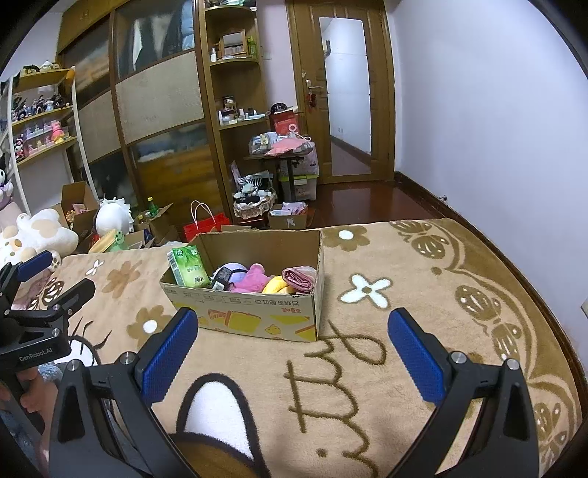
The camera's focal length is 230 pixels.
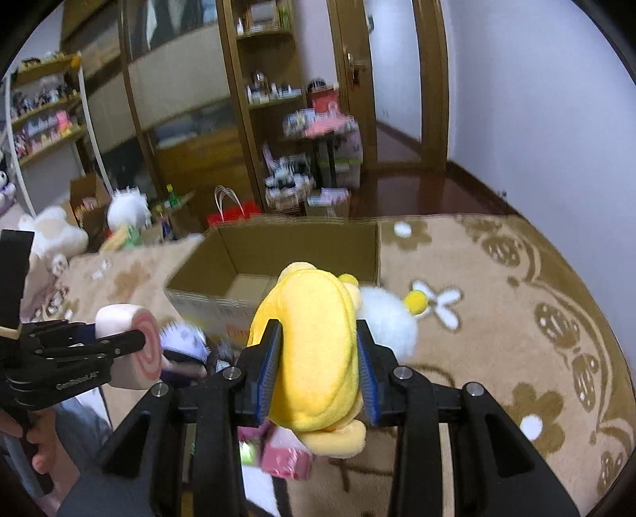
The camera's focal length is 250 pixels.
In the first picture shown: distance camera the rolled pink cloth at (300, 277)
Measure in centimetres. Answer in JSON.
{"result_cm": 29.5}
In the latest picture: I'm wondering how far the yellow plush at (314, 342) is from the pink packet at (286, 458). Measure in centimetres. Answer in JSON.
{"result_cm": 17.2}
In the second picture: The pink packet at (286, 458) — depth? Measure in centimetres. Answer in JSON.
{"result_cm": 17.8}
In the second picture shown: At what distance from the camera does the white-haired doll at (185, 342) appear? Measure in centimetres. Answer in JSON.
{"result_cm": 26.4}
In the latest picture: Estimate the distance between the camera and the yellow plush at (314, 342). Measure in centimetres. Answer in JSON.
{"result_cm": 10.1}
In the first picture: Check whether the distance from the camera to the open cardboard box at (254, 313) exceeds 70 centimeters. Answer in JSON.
{"result": false}
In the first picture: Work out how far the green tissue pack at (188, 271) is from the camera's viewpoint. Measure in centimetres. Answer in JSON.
{"result_cm": 33.1}
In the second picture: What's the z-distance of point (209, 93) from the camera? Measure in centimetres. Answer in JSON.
{"result_cm": 99.2}
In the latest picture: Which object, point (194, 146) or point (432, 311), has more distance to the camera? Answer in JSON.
{"result": "point (194, 146)"}
